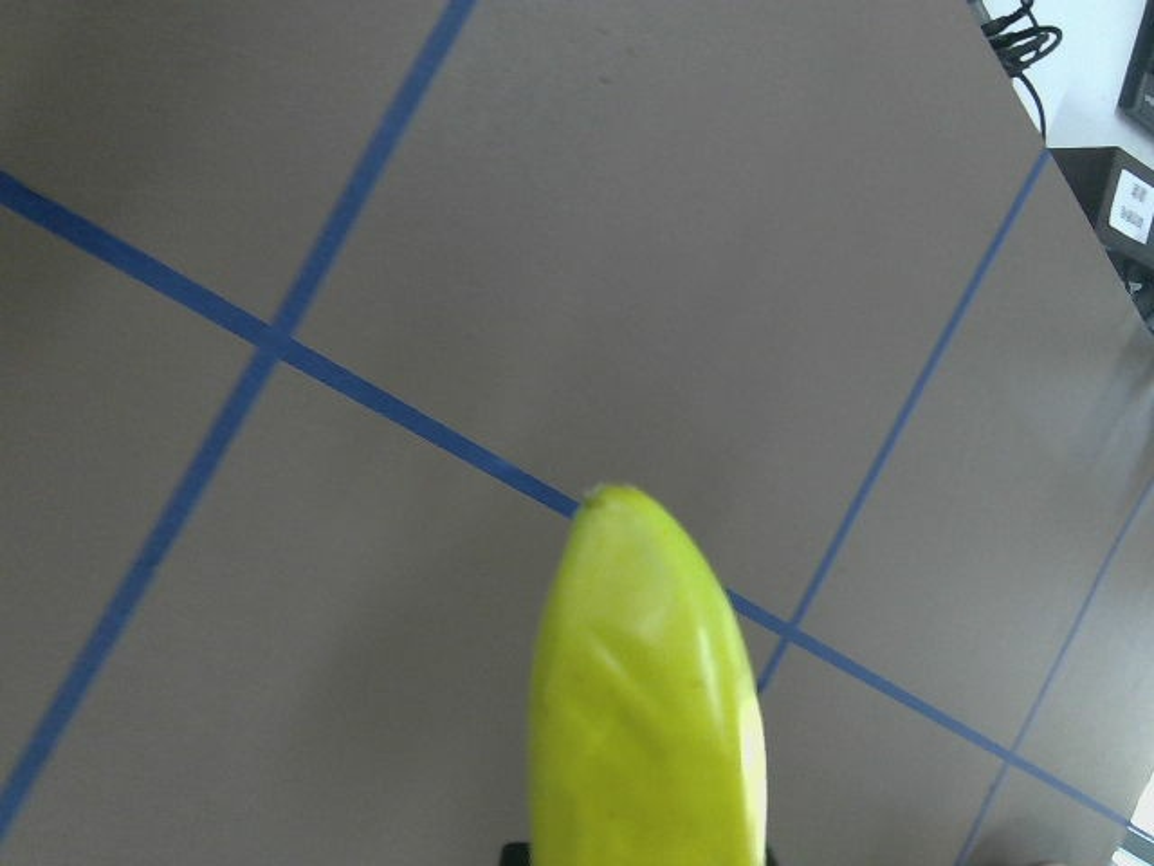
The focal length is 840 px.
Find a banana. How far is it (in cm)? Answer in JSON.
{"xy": [646, 740], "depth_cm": 13.5}
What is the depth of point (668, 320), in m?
0.47
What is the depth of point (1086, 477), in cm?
78.8
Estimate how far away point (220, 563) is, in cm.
36.6
